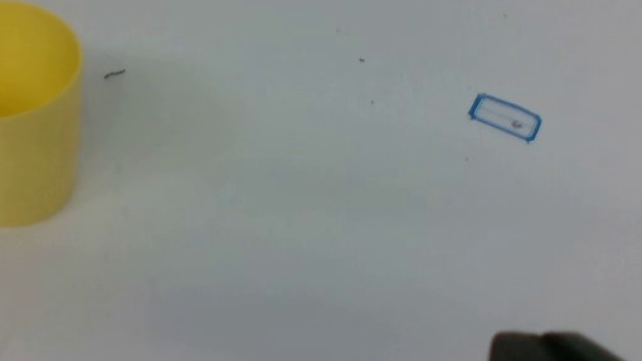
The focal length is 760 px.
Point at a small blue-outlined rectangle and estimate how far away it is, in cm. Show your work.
Location: (505, 116)
Endpoints: (473, 103), (539, 131)
Span in the image = sqrt((539 - 473)**2 + (131 - 103)**2) = 72 px
Actual span ~ 4.1 cm
Distance = focal length * actual span / span in the image = 760 * 4.1 / 72 = 43.3 cm
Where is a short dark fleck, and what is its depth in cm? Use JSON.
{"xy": [116, 73], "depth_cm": 44.4}
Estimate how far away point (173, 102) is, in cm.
43.7
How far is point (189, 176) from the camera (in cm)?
40.0
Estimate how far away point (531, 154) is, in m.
0.44
